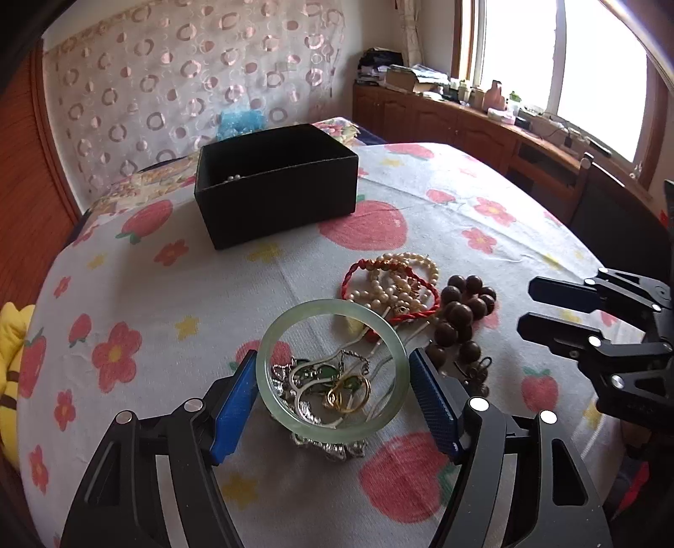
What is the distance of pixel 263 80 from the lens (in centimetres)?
144.4

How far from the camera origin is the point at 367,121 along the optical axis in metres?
1.826

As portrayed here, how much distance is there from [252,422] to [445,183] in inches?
12.44

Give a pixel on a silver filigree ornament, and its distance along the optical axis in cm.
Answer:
(327,449), 9.7 cm

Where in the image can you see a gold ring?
(349, 394)

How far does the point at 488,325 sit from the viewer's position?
0.153m

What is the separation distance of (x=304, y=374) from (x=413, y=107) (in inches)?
71.00

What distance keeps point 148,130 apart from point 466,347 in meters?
2.182

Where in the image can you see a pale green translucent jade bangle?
(332,366)

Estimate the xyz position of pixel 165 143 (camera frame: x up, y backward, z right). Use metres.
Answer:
(1.076, -1.406, -1.282)

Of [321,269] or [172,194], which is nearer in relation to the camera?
[321,269]

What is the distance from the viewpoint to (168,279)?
0.582ft

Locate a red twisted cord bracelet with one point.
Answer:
[389, 291]

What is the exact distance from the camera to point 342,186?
0.658 feet

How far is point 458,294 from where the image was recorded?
0.154 m

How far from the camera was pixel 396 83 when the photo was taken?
53.74 inches

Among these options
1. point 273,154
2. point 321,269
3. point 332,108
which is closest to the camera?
point 321,269

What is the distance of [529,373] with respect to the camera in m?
0.127

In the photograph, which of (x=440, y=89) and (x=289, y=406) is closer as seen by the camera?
(x=289, y=406)

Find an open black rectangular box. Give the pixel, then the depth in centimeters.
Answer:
[276, 185], 17.7 centimeters

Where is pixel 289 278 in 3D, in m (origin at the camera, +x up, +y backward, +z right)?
(0.006, -0.178, -0.033)

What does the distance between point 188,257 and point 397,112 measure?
186.3cm
